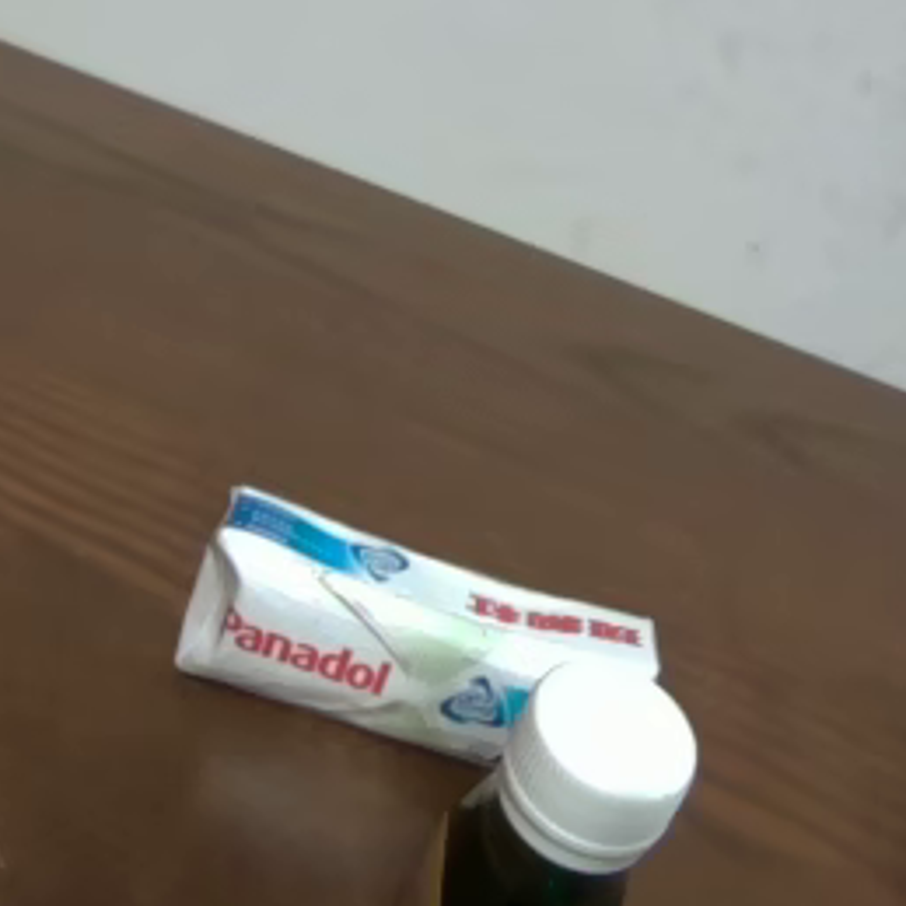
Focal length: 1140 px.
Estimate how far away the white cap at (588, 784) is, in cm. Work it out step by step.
True span ≈ 3.4 cm
Opposite edges: (552, 857), (643, 675)
Apparent span = sqrt((643 - 552)^2 + (857 - 675)^2) = 203 px
Distance from the camera = focal length * true span / apparent span = 1140 * 3.4 / 203 = 19.1 cm
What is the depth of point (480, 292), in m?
0.572
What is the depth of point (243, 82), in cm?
64.2
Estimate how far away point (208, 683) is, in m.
0.317
